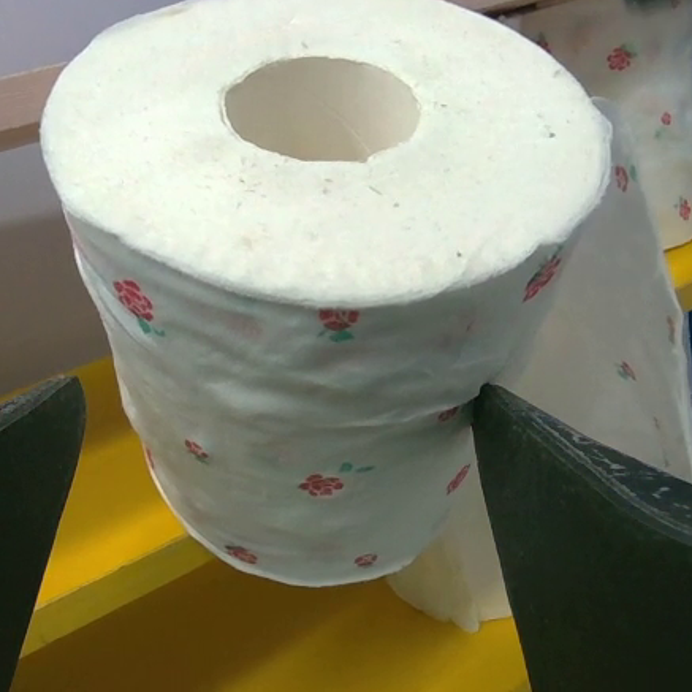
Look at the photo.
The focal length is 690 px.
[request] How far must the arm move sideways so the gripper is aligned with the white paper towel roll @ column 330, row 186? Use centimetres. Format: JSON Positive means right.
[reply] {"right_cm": 1.1}
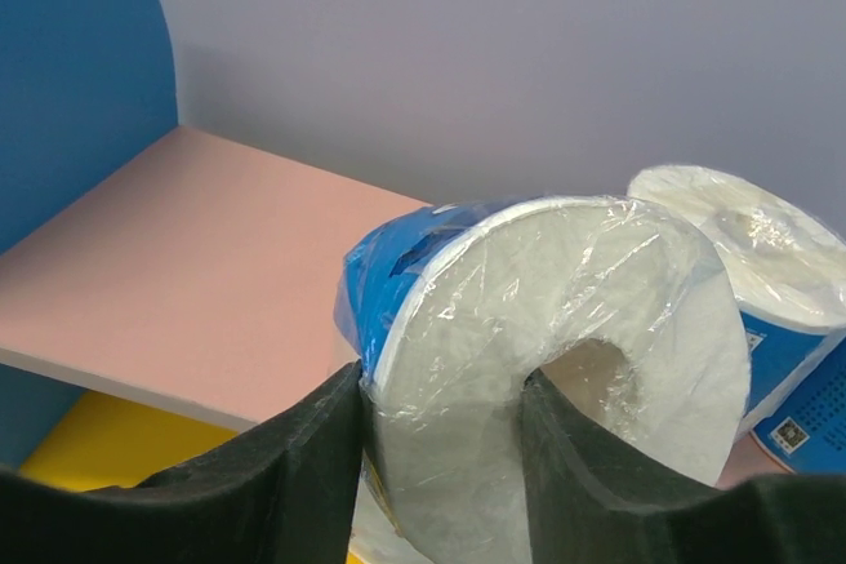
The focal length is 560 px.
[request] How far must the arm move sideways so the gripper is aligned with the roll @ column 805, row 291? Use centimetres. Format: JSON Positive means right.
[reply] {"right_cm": 13.7}
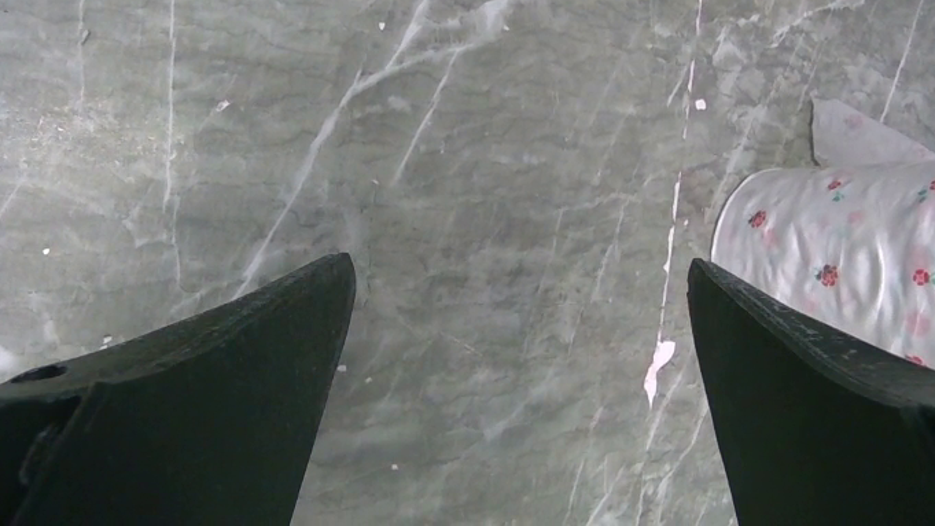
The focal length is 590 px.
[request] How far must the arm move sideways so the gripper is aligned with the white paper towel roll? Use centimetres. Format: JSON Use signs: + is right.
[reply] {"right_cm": 14.6}
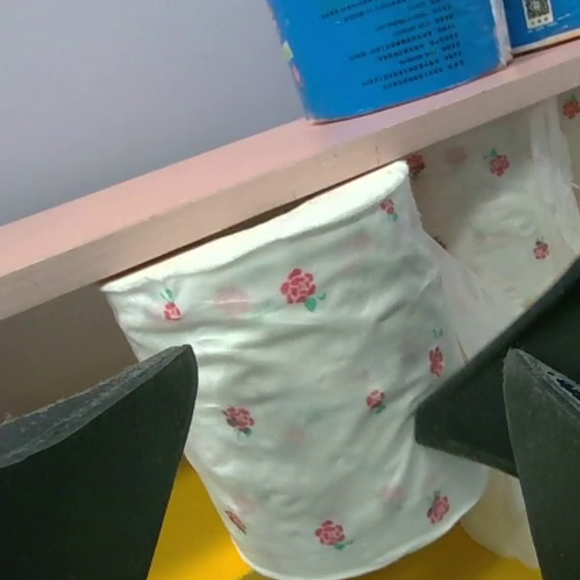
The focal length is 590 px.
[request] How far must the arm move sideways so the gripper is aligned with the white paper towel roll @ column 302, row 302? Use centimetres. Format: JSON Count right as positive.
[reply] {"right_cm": -1.3}
